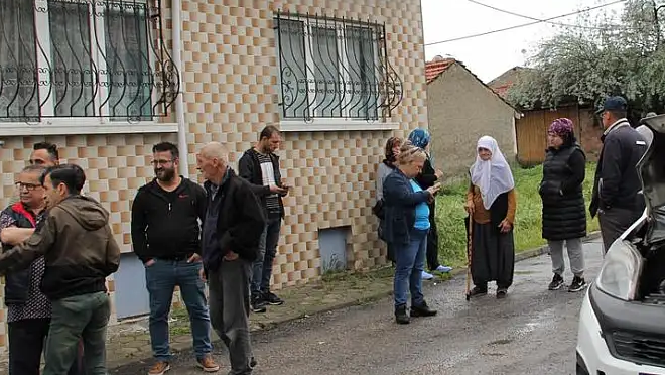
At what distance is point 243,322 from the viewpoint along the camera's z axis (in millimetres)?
6742

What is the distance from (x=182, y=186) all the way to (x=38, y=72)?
2447 mm

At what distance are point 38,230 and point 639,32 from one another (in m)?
30.1

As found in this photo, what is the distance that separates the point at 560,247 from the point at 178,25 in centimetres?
474

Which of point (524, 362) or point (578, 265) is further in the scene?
point (578, 265)

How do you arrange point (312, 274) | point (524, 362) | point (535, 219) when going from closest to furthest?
1. point (524, 362)
2. point (312, 274)
3. point (535, 219)

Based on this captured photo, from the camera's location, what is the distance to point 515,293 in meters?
9.63

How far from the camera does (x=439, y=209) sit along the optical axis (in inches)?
680

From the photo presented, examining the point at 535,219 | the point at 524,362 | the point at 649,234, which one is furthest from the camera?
the point at 535,219

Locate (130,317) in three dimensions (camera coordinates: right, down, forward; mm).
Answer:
(-2026, 1307, 9327)

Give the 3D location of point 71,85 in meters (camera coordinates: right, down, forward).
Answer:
(-2.52, -0.99, 9.02)

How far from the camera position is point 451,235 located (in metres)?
13.6

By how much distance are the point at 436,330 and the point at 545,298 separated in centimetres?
163

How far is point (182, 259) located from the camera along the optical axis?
7.27 m

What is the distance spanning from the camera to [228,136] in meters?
10.2

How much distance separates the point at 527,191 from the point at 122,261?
45.4 feet

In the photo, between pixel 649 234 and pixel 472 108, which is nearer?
pixel 649 234

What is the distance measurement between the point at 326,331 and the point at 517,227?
7.42 meters

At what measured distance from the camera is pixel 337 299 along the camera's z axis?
32.3 ft

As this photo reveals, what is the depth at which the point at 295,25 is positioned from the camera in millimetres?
10973

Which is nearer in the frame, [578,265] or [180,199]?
[180,199]

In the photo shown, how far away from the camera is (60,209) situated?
5.37 meters

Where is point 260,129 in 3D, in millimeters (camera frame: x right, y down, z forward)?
(-820, -666, 10505)
